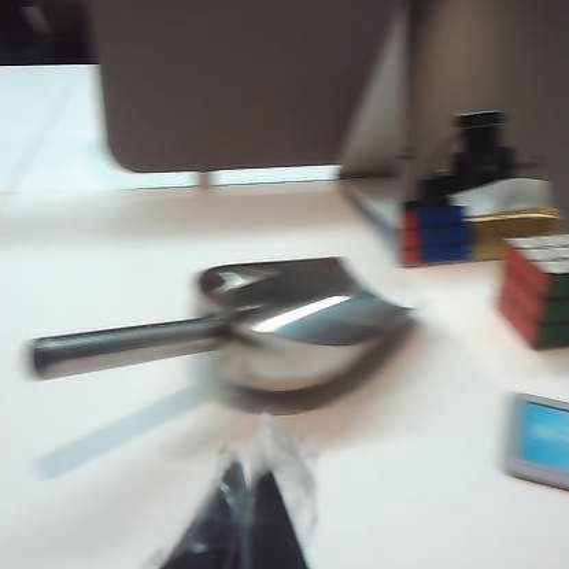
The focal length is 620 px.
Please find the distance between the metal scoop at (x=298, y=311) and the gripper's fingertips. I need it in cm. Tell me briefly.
The fingertips are 34.1 cm from the metal scoop at (x=298, y=311).

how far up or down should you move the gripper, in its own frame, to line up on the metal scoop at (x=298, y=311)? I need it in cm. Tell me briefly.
Go 17.5 cm down.

